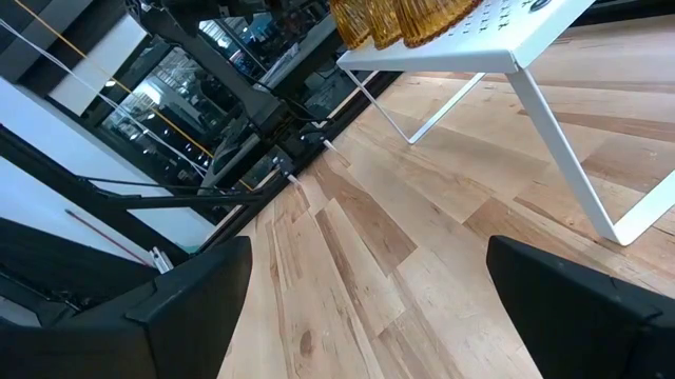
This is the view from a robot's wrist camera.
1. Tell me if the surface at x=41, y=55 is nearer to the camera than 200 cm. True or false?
False.
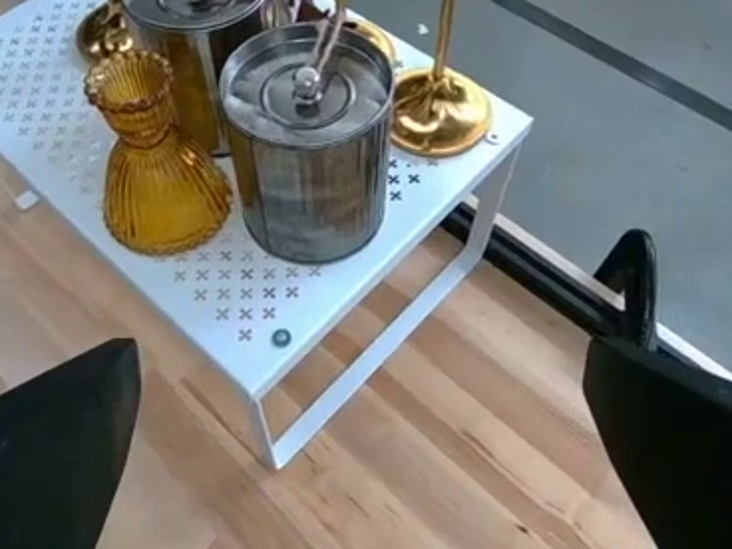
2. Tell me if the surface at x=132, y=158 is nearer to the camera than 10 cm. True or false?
False.
